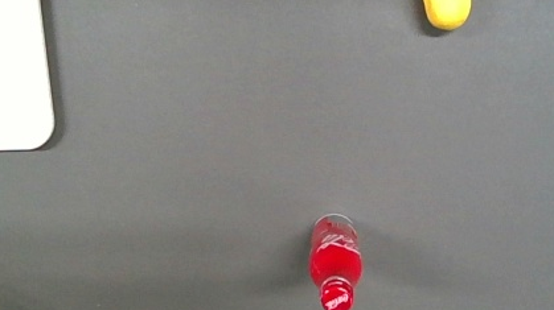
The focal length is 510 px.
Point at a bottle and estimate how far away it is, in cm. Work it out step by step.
Position in the image: (335, 255)
Endpoints: (310, 264), (361, 264)
Apparent size = 361 - 310 = 51 px
Real size ≈ 4.9 cm
Distance from the camera = focal length * real size / apparent size = 510 * 4.9 / 51 = 49.0 cm
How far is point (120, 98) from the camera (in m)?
0.58
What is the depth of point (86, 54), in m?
0.57
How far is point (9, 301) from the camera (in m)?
0.63
